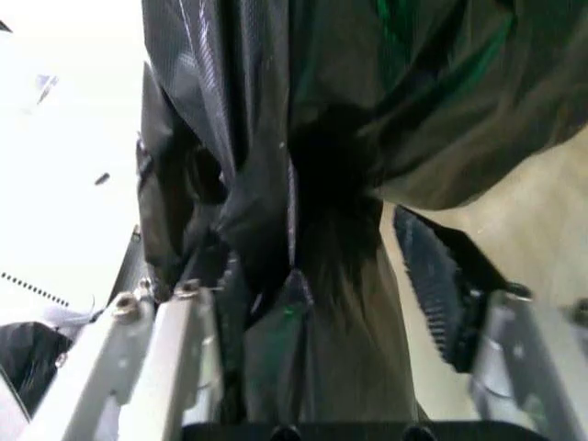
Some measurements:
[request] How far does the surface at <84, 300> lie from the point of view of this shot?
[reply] 103.2 centimetres
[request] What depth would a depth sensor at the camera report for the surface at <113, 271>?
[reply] 112.0 centimetres
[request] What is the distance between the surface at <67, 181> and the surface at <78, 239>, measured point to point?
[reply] 16.1 centimetres
